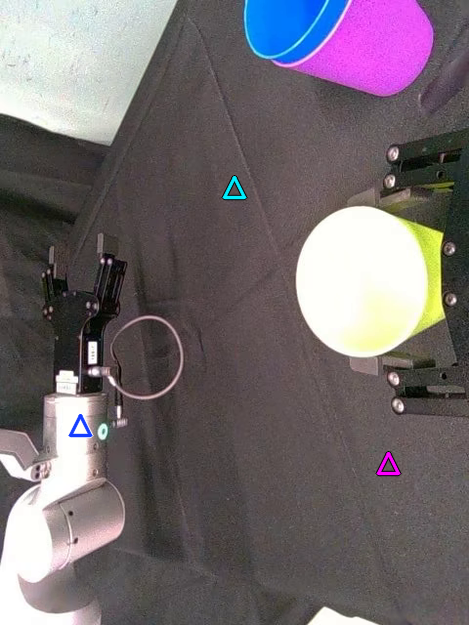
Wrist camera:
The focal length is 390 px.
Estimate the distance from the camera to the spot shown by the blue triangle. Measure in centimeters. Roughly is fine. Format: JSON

{"estimate_cm": 34}

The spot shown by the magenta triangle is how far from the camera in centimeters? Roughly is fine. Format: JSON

{"estimate_cm": 24}

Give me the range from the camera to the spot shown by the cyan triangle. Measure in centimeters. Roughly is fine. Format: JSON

{"estimate_cm": 36}

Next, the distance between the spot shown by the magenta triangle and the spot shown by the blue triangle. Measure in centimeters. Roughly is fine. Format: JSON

{"estimate_cm": 26}

